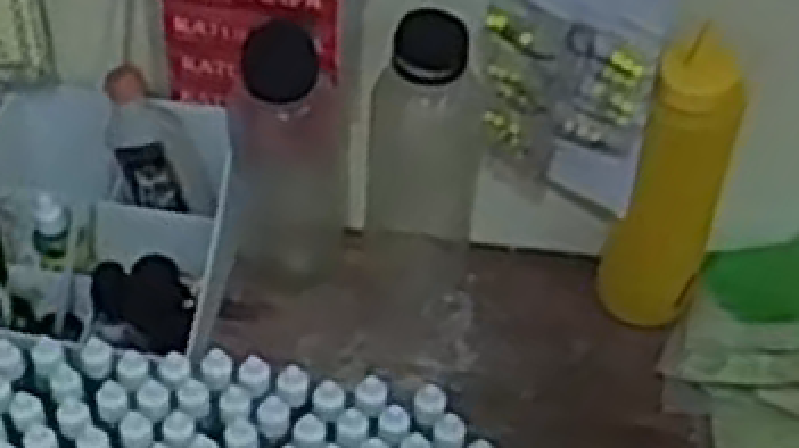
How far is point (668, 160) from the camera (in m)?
0.84
